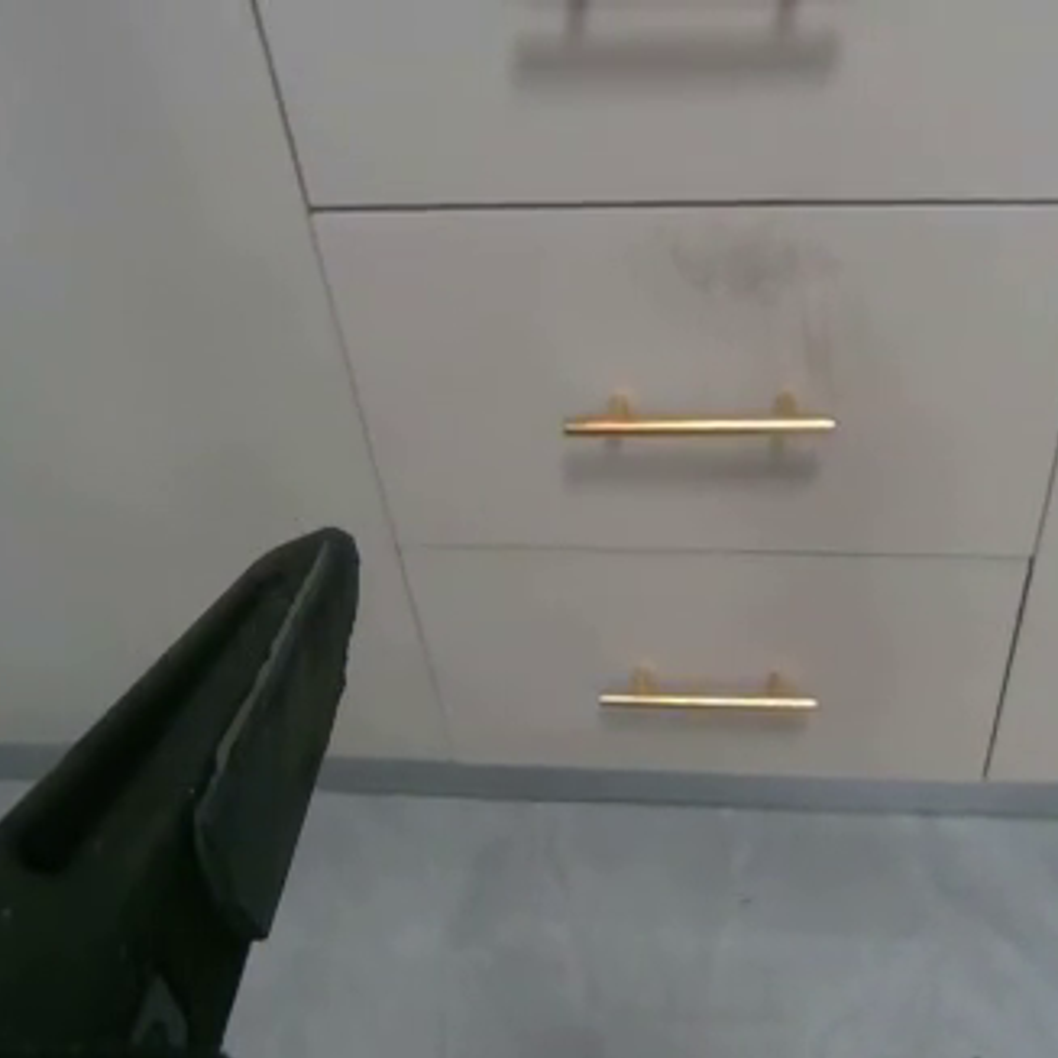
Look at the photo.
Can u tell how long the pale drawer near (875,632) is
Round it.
roughly 39 cm
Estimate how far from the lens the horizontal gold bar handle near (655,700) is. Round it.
roughly 70 cm
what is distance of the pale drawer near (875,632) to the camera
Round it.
roughly 67 cm
